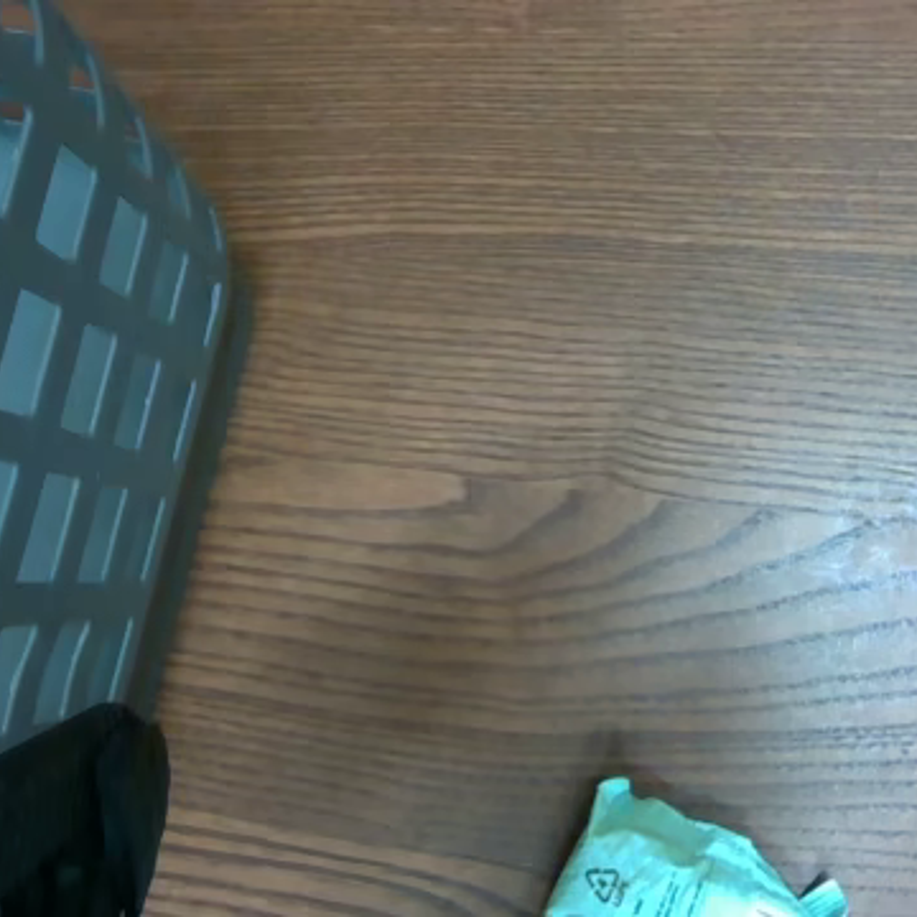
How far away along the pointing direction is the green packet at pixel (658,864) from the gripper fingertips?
8.5 centimeters forward.
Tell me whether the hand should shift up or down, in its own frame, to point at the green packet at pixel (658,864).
Shift down.
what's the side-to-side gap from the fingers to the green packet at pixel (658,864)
It's 2.9 centimeters right.
